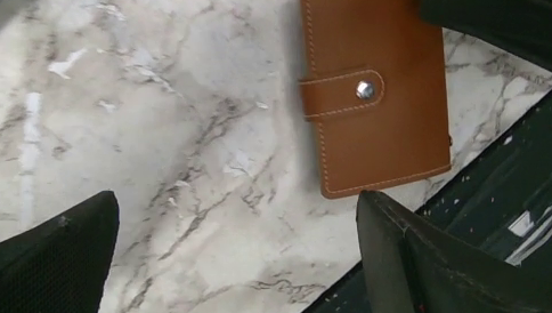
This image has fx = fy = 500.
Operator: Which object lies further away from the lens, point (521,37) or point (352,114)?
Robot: point (352,114)
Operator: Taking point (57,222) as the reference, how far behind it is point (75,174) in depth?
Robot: 11.3 cm
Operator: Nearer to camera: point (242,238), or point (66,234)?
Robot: point (66,234)
